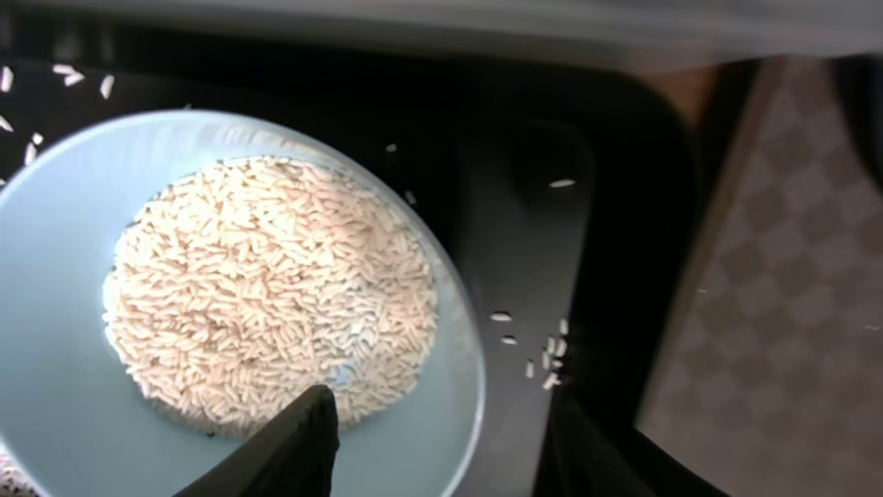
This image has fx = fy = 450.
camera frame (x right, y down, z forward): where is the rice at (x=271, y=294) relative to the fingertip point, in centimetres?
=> (-5.1, -2.0, 3.9)
